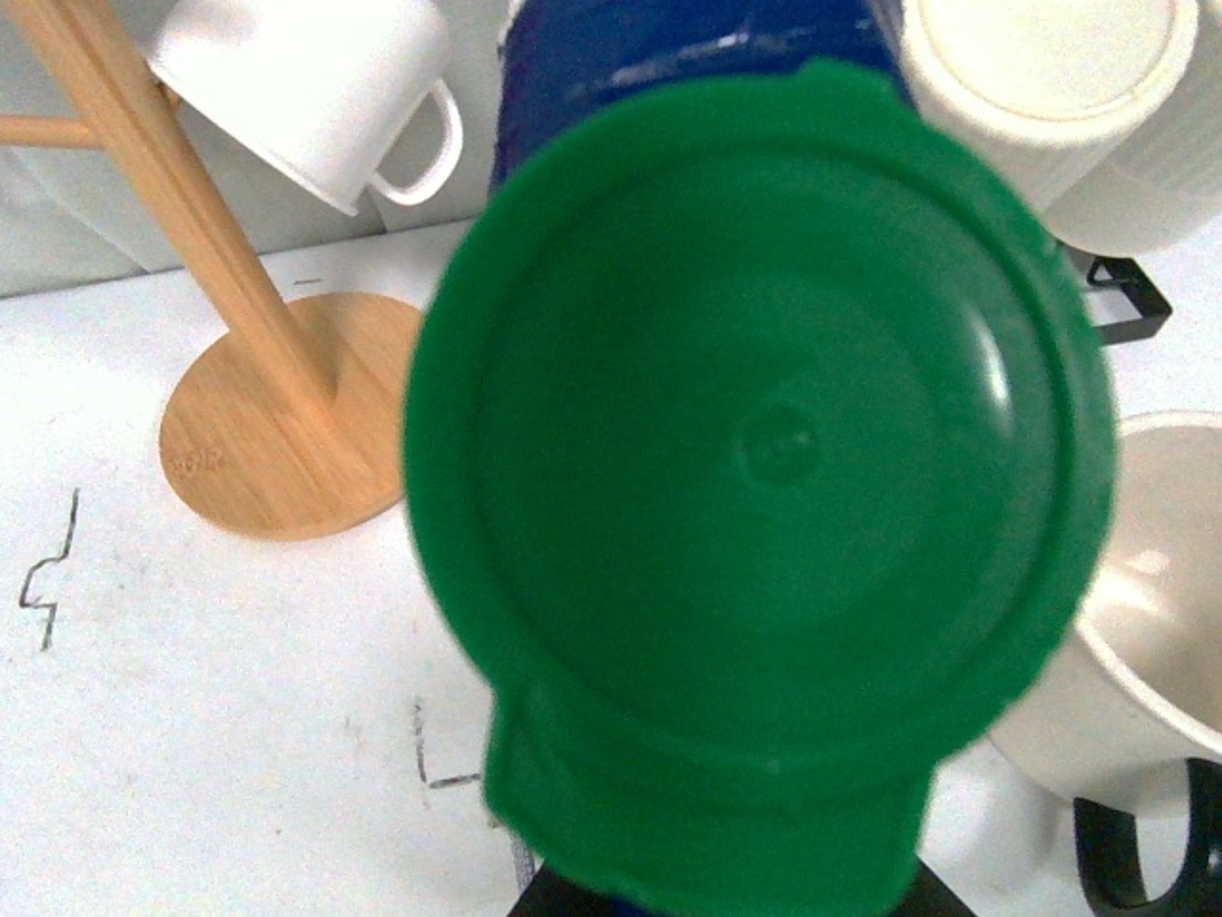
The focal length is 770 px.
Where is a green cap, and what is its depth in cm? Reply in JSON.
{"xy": [760, 459], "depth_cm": 6.2}
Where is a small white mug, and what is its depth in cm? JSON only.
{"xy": [1121, 707], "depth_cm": 16.7}
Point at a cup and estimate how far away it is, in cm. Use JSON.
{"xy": [316, 85], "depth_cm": 20.9}
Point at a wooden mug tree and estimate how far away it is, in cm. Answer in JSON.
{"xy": [281, 421], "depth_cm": 31.1}
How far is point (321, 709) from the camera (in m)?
0.257
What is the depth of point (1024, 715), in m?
0.206
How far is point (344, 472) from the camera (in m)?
0.296
